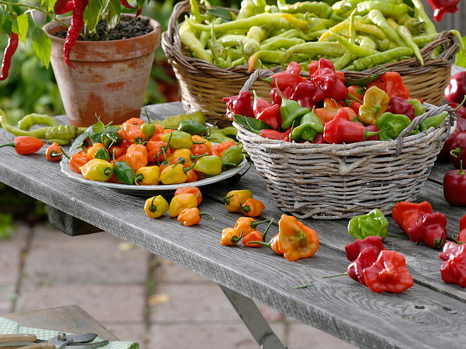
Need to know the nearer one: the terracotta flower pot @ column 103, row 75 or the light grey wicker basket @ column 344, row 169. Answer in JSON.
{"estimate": "light grey wicker basket"}
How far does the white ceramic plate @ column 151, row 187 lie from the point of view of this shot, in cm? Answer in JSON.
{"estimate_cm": 174}
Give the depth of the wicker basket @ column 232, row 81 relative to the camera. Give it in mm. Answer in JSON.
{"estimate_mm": 1952}
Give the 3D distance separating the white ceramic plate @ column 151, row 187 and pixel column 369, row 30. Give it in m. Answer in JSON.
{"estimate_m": 0.44}
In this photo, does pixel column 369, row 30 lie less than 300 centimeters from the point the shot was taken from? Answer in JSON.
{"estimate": true}
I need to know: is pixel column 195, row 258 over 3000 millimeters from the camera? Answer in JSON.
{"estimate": false}
